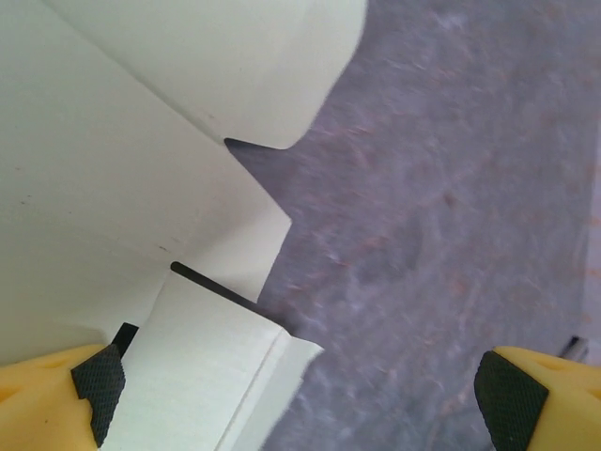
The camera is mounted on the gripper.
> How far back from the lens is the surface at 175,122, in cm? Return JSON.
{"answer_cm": 11.4}
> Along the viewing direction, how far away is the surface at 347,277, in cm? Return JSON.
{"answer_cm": 17.5}
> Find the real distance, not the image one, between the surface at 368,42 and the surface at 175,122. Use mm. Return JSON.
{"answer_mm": 100}
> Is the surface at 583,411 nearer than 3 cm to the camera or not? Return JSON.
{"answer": false}
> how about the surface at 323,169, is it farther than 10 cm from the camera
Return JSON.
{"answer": true}
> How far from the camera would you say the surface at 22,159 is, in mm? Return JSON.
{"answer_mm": 91}
